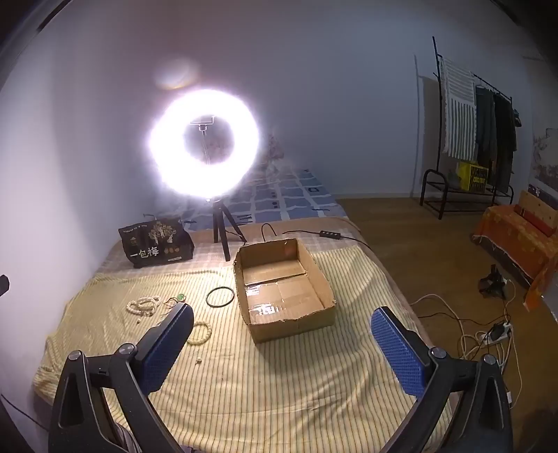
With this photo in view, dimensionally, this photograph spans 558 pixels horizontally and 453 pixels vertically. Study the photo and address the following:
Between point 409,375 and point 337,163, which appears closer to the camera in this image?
point 409,375

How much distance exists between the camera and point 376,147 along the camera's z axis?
67.72 inches

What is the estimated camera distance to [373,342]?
1.139 ft

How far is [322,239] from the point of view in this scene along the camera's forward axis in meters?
0.682

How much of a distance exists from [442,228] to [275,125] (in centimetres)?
160.2

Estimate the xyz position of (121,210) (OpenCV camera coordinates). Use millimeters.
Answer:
(-733, -148, 790)

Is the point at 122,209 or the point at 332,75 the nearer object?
the point at 122,209

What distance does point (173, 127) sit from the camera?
1.487ft

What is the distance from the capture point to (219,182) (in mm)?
565

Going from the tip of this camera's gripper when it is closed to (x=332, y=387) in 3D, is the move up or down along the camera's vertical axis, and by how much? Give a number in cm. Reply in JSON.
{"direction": "down", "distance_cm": 19.6}

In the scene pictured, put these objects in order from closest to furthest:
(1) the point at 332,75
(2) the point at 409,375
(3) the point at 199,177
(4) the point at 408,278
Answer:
(2) the point at 409,375 → (3) the point at 199,177 → (4) the point at 408,278 → (1) the point at 332,75

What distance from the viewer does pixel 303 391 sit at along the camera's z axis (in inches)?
11.10

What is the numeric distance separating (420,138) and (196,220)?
7.049ft

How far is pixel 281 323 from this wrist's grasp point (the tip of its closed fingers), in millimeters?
238

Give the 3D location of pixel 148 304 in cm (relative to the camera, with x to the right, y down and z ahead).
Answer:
(-34.6, 16.2, 47.0)

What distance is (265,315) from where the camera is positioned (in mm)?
425

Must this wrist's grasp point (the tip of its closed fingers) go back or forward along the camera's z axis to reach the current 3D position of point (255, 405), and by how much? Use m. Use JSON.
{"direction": "forward", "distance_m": 0.137}

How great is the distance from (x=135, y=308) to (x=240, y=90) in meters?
1.726

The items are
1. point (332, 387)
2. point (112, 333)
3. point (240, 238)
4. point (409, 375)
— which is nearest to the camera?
point (409, 375)

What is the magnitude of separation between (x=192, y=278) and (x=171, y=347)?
512 millimetres

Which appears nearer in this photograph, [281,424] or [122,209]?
[281,424]

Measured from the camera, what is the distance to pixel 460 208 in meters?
1.625

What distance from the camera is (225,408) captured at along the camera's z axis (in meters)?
0.258

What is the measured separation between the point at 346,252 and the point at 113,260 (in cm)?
84.3

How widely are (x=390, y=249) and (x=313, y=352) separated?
1069mm

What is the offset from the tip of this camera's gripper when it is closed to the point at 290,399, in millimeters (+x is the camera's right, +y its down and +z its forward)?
(15, 211, 143)

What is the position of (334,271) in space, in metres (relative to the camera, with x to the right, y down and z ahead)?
(0.139, 0.074, 0.533)
